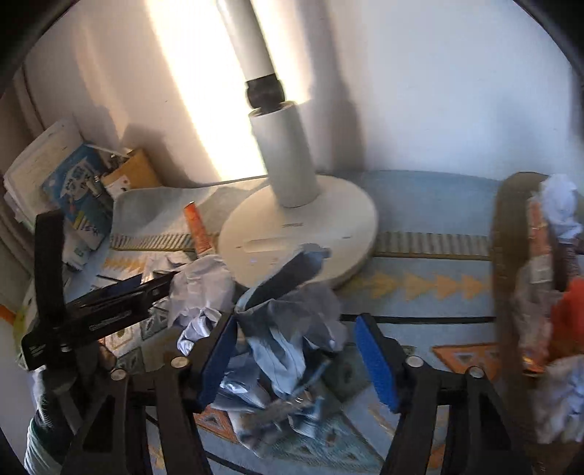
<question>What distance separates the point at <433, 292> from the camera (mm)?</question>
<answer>Around 147 mm.</answer>
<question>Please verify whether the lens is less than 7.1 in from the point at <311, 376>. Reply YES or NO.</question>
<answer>YES.</answer>
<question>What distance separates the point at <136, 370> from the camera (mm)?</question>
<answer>Around 160 mm.</answer>
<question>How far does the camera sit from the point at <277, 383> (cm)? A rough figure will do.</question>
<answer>Around 12 cm.</answer>
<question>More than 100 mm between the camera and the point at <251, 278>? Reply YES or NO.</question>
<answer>YES.</answer>
